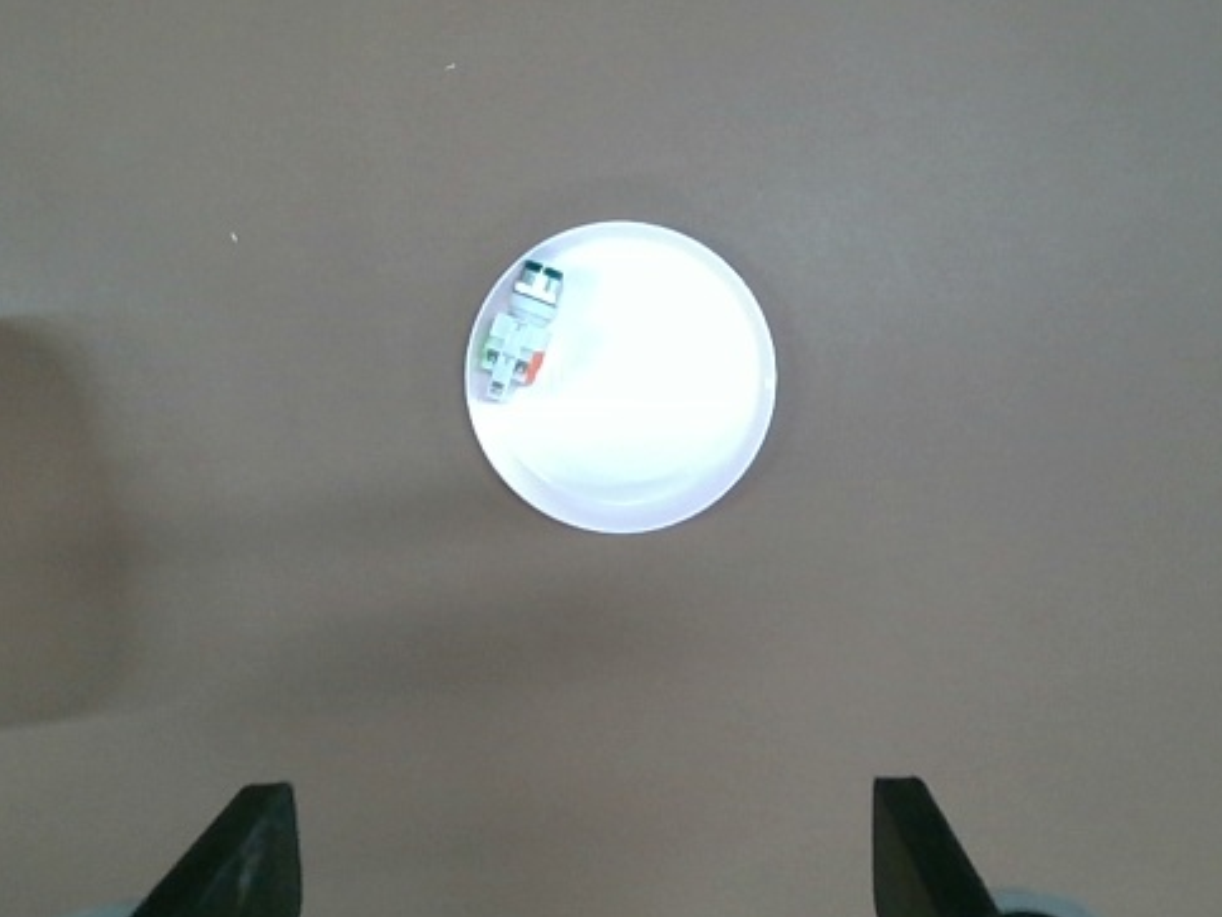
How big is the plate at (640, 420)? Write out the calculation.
Physical span ≈ 18.4 cm
Edge pixels: (465, 376), (776, 376)
Span in the image = 776 - 465 = 311 px
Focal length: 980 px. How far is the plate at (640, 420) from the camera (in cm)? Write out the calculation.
Distance from the camera = focal length × physical span / span in the image = 980 × 18.4 / 311 = 58.0 cm
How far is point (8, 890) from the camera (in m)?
0.635
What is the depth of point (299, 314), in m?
0.595
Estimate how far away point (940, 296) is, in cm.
58.7
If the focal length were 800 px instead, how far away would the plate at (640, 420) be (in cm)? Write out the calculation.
Distance from the camera = focal length × physical span / span in the image = 800 × 18.4 / 311 = 47.3 cm
